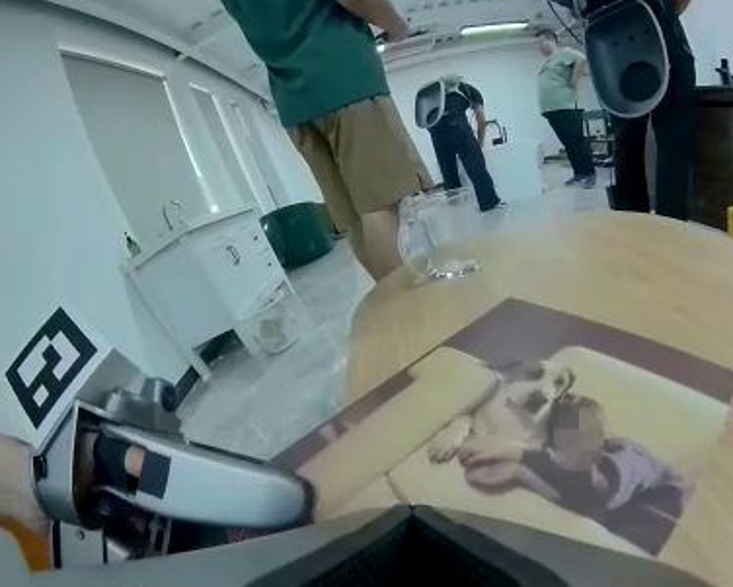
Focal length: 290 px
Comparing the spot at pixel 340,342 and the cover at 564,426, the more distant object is the spot at pixel 340,342.
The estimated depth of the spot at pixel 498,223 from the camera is 2.19 m.
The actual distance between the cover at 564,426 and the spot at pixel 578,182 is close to 3.48 m.
